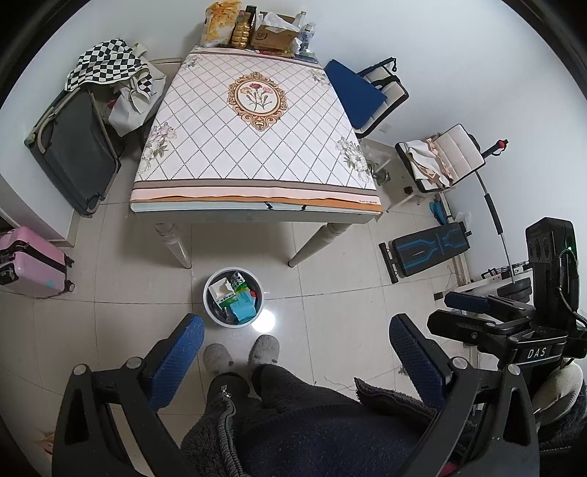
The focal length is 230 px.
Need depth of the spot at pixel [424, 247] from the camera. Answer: Roughly 1456 millimeters.
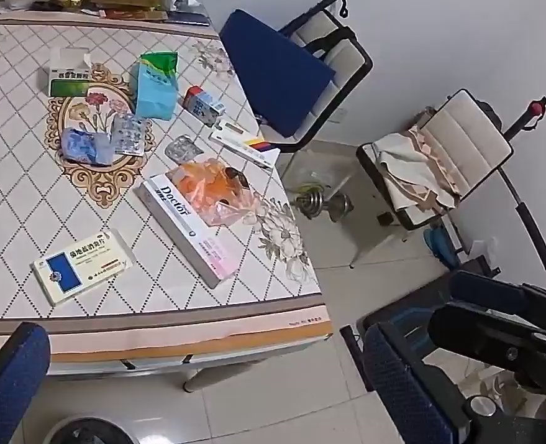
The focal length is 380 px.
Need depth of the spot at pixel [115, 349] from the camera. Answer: Roughly 453 millimeters.
